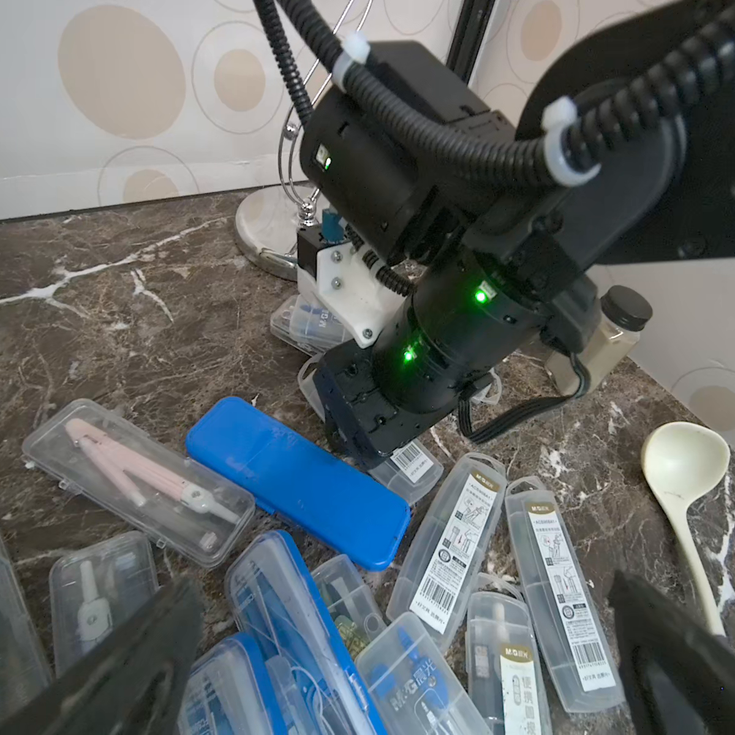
[INFO] the smooth opaque blue plastic case located at column 304, row 486 longest dimension: 6.2 in.
[INFO] depth at the smooth opaque blue plastic case located at column 304, row 486: 10.8 in.
[INFO] distance camera to the white barcode label located at column 582, row 631: 10.5 in.
